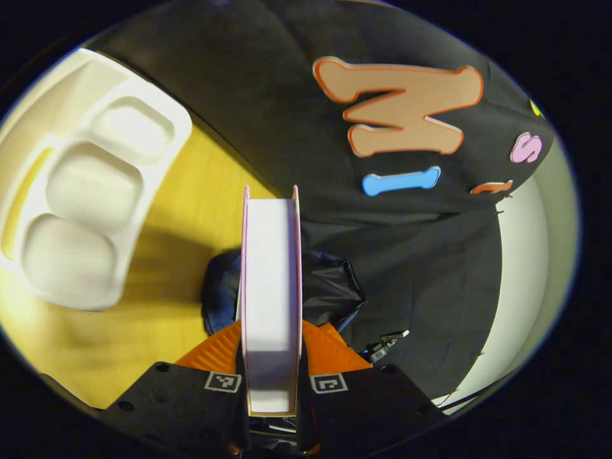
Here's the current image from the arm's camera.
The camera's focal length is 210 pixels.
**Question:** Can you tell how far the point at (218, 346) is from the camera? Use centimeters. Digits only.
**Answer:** 9.0

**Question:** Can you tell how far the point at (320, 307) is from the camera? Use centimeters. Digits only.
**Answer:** 41.5

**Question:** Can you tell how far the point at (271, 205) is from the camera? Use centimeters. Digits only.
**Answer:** 12.6

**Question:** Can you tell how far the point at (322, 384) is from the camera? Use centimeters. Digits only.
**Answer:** 6.1

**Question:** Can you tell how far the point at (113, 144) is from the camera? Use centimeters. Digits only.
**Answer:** 11.2

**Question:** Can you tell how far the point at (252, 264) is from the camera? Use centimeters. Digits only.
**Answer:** 11.3

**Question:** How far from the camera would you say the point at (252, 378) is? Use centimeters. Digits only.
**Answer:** 8.9

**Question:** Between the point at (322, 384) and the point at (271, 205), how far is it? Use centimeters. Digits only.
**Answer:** 11.4

